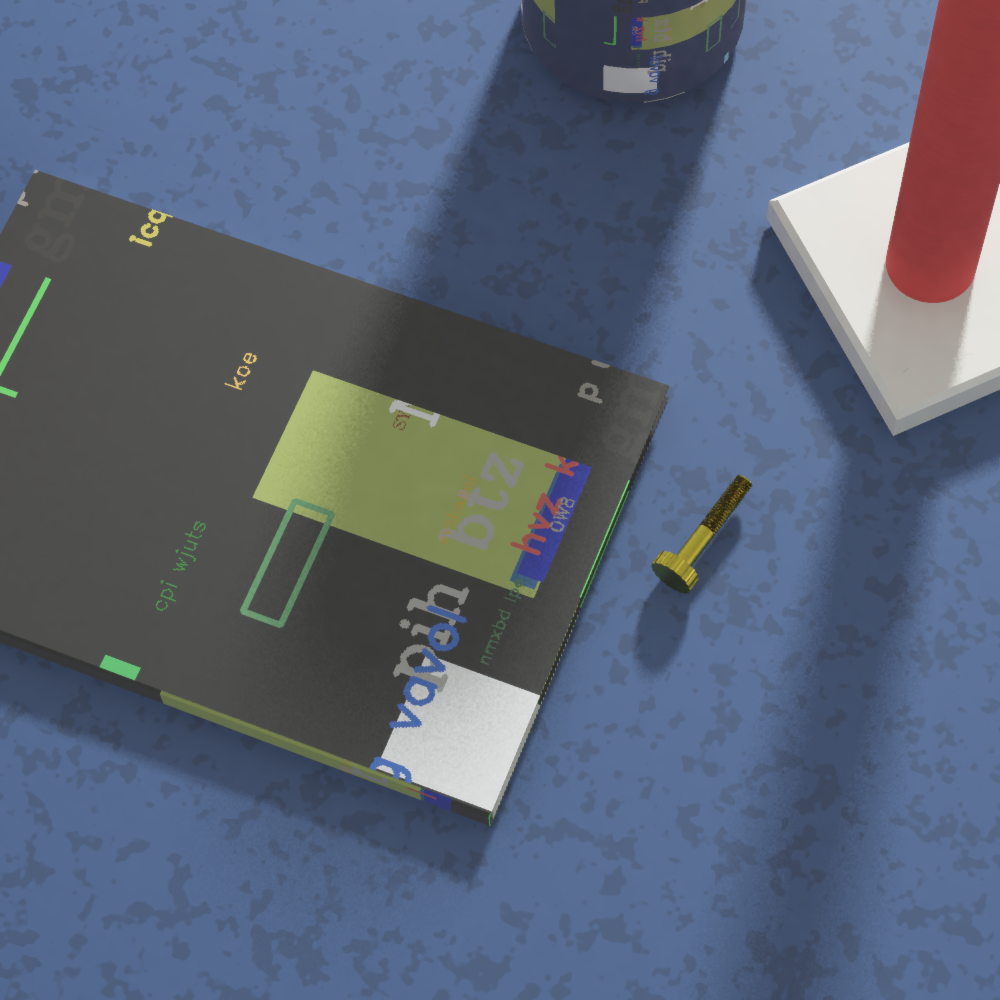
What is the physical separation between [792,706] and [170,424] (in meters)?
0.21

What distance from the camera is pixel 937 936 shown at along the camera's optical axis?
2.577 ft

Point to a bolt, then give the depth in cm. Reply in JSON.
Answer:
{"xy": [683, 561], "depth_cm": 82.1}

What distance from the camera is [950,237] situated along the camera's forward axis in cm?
81.7

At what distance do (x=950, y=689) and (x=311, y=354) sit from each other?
223 millimetres

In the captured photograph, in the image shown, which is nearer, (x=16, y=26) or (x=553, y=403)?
(x=553, y=403)

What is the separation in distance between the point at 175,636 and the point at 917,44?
318mm

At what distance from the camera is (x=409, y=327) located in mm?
862

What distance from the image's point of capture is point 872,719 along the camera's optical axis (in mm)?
813

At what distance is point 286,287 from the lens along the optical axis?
2.850ft

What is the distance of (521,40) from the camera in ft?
3.00

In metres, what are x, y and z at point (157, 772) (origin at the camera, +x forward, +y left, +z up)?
(0.812, 0.102, -0.081)

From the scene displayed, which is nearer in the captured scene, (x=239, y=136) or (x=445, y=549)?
(x=445, y=549)

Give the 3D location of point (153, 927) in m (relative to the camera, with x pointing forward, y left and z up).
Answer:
(0.793, 0.100, -0.124)

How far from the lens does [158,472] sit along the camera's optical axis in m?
0.84

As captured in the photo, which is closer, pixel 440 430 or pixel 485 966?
pixel 485 966

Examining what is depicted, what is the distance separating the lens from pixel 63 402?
0.85m
